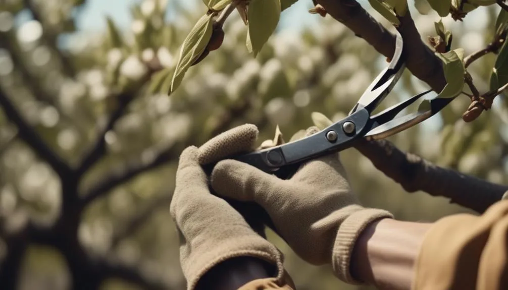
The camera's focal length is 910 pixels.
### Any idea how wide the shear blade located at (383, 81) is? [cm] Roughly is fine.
2 centimeters

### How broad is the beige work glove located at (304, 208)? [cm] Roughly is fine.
11 centimeters

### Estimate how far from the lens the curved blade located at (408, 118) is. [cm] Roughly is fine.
100 centimeters

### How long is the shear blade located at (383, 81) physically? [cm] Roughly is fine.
10 centimeters

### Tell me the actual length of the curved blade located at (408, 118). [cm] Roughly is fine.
11 centimeters

